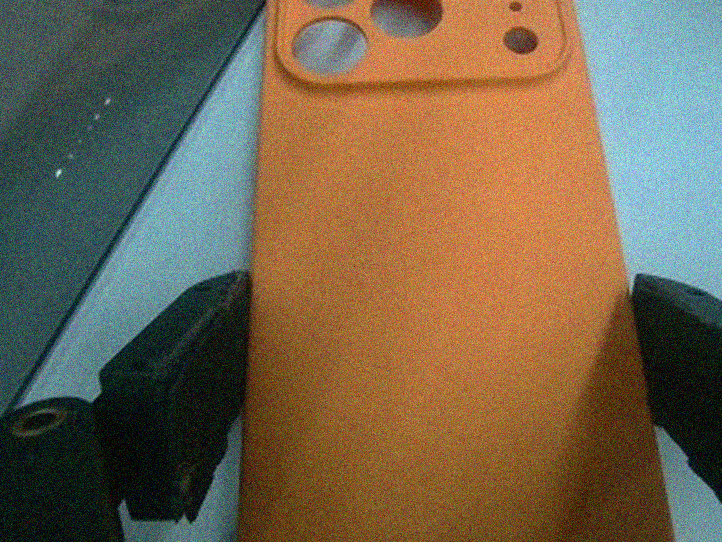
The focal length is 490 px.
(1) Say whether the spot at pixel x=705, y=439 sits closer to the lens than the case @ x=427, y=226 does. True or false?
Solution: true
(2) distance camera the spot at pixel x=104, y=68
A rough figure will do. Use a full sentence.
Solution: Looking through the camera, the spot at pixel x=104, y=68 is about 0.11 metres away.
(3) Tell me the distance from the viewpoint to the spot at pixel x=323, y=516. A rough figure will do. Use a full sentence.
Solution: Along the camera's viewing axis, the spot at pixel x=323, y=516 is 0.08 metres out.
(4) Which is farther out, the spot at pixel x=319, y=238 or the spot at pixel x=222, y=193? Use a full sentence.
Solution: Between the spot at pixel x=222, y=193 and the spot at pixel x=319, y=238, the one that lies farther from the camera is the spot at pixel x=222, y=193.
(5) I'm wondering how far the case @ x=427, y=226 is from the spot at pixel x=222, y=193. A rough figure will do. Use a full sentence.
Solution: The direct distance between the spot at pixel x=222, y=193 and the case @ x=427, y=226 works out to 0.05 metres.
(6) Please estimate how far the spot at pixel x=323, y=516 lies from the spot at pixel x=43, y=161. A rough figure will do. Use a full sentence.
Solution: Taking depth into account, the spot at pixel x=323, y=516 and the spot at pixel x=43, y=161 are 0.09 metres apart.
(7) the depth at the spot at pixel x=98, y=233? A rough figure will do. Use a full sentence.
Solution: The distance between the camera and the spot at pixel x=98, y=233 comes out to 0.10 metres.
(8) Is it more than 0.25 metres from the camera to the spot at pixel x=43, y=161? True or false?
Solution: false
